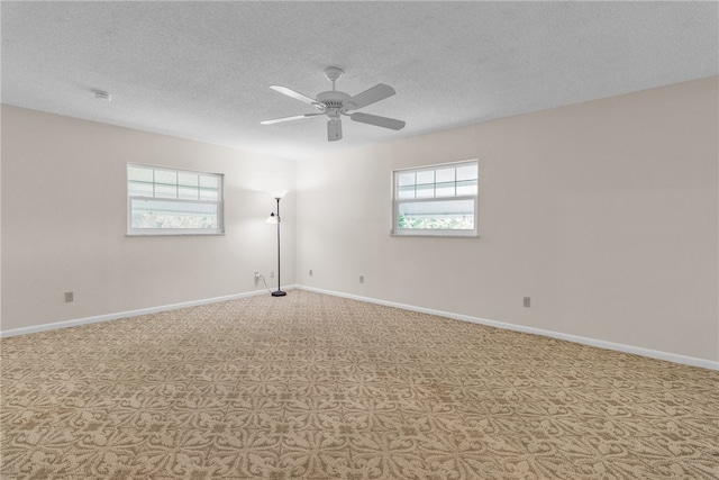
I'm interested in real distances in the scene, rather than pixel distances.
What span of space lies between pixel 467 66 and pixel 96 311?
517 cm

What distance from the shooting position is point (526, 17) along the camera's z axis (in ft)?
7.45

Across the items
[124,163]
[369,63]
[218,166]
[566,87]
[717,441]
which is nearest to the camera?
[717,441]

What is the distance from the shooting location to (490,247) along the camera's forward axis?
14.9 feet

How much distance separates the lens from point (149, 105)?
12.8 feet

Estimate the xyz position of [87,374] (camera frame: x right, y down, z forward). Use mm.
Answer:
(-2289, 1133, 2963)

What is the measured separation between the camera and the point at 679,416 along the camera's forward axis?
7.68ft

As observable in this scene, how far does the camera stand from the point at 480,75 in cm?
317

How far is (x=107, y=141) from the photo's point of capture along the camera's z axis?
463 centimetres

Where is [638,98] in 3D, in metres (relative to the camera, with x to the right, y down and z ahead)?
(2.74, -1.39, 3.47)

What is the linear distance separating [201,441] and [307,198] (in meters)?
5.21

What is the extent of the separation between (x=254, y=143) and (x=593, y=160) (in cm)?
462

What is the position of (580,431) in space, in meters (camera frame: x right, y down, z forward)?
(1.36, 1.17, 2.17)

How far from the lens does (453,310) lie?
4871 millimetres

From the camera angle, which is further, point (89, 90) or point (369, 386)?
point (89, 90)

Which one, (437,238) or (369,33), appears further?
(437,238)

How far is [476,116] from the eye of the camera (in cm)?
431

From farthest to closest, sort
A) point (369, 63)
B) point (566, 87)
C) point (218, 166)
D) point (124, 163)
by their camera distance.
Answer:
point (218, 166) > point (124, 163) > point (566, 87) > point (369, 63)

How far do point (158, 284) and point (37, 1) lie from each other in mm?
3824

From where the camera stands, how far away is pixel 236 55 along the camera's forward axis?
9.09 feet

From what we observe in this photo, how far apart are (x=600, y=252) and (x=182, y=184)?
5714 millimetres

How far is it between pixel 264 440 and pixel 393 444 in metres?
0.76

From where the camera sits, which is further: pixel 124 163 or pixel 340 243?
pixel 340 243
